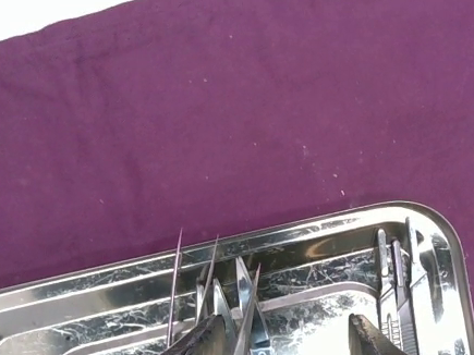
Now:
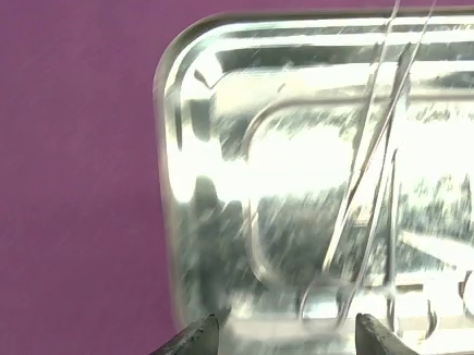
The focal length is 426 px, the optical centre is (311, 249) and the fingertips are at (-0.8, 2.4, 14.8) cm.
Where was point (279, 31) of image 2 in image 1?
[46, 289]
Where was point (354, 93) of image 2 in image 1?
[147, 327]
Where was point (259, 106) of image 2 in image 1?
out of view
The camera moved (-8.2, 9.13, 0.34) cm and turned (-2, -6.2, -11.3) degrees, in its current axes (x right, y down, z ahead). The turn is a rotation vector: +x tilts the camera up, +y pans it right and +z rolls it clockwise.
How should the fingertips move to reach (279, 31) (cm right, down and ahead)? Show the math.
Same point in image 1: (46, 289)
Lens distortion: small
With the camera's turn undone = (46, 289) rotated by (2, 6.2, 11.3) degrees = (105, 227)
Shift in y = 227 - 31 = 196 px
Pixels from centre = 227 - 249 = -22 px
Depth = (focal length * move down - pixels from centre * move ahead) / shift = (426 * 9.13 - (-22) * 0.34) / 196 = (3889.38 - (-7.48)) / 196 = 3896.86 / 196 = 19.9 cm
Right of the camera = (x - centre x) * depth / focal length = (279 - 311) * 19.9 / 426 = -1.5 cm
Down from the camera = (y - centre y) * depth / focal length = (31 - 249) * 19.9 / 426 = -10.2 cm
From the fingertips = (right, down, depth) - fingertips = (-1.5, -10.2, 19.9) - (-0.8, 2.4, 14.8) = (-0.7, -12.6, 5.1) cm
If I closed now, would that point be between the fingertips? no
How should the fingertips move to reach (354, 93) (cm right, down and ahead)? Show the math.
Same point in image 1: (147, 327)
Lens distortion: small
With the camera's turn undone = (147, 327) rotated by (2, 6.2, 11.3) degrees = (188, 281)
Shift in y = 281 - 93 = 188 px
Pixels from centre = 281 - 249 = 32 px
Depth = (focal length * move down - pixels from centre * move ahead) / shift = (426 * 9.13 - 32 * 0.34) / 188 = (3889.38 - 10.88) / 188 = 3878.5 / 188 = 20.6 cm
Right of the camera = (x - centre x) * depth / focal length = (354 - 311) * 20.6 / 426 = 2.1 cm
Down from the camera = (y - centre y) * depth / focal length = (93 - 249) * 20.6 / 426 = -7.5 cm
From the fingertips = (right, down, depth) - fingertips = (2.1, -7.5, 20.6) - (-0.8, 2.4, 14.8) = (2.9, -9.9, 5.8) cm
If I closed now, would that point be between the fingertips? no
